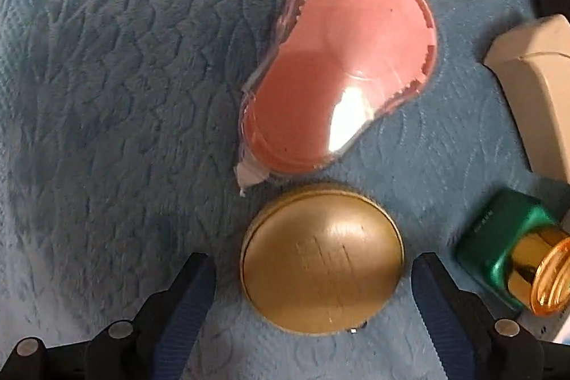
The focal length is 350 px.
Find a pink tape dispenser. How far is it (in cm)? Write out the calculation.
Pixel: (336, 68)
Endpoints: (277, 23), (363, 132)
Size in the image = √((363 − 277)² + (132 − 23)²) = 139 px
Actual size ≈ 4.0 cm
Distance = focal length × actual size / size in the image = 350 × 4.0 / 139 = 10.1 cm
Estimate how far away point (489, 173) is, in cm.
12.5
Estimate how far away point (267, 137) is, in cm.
9.6
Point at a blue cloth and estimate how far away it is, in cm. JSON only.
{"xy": [83, 46], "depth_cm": 9.4}
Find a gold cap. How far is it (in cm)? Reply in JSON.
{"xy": [519, 259], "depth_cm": 10.2}
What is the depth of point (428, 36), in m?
0.097
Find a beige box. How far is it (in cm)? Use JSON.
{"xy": [549, 96], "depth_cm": 9.8}
